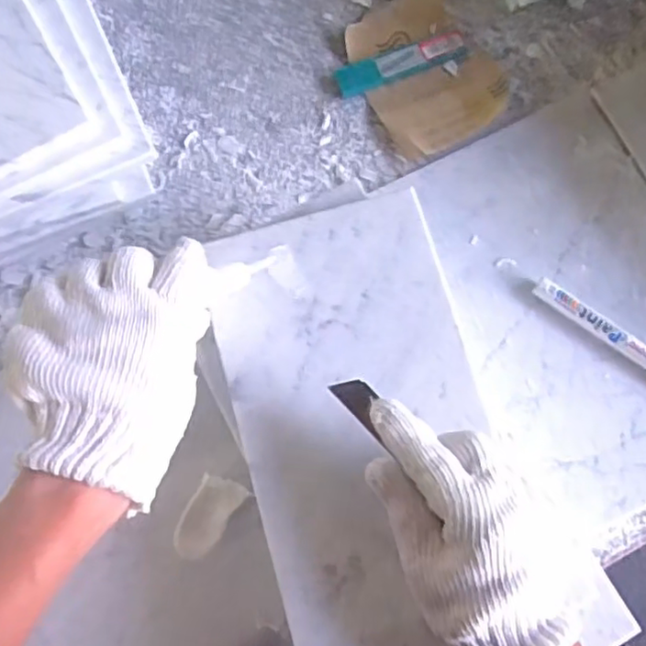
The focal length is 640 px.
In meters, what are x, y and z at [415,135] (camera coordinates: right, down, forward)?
(0.075, -0.153, 0.519)

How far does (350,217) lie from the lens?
421mm

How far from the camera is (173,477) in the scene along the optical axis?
1.495ft

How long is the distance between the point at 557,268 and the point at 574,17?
9.42 inches

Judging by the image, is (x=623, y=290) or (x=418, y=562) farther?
(x=623, y=290)

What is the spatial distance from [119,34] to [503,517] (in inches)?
19.81

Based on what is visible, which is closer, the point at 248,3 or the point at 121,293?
the point at 121,293

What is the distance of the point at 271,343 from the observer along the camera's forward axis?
404 millimetres

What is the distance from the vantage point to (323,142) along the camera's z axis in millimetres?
536

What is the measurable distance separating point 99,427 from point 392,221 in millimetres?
224

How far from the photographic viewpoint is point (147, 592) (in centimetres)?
44.6

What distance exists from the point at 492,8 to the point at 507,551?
18.77 inches

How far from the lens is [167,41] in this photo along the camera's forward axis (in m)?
0.56

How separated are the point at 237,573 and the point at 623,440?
29.5 centimetres

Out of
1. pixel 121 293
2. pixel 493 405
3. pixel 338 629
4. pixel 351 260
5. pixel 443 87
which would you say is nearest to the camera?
pixel 121 293

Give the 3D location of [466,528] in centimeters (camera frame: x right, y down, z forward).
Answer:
(7.2, 10.3, 31.8)

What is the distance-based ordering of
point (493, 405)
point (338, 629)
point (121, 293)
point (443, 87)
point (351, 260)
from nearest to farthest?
point (121, 293) < point (338, 629) < point (351, 260) < point (493, 405) < point (443, 87)

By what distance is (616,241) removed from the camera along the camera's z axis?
504mm

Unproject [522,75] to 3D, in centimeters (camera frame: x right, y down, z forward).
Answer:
(17.2, -21.3, 54.9)

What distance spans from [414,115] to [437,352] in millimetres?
232

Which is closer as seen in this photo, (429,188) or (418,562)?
(418,562)

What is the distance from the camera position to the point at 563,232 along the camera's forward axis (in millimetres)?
504

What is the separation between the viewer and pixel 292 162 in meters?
0.53
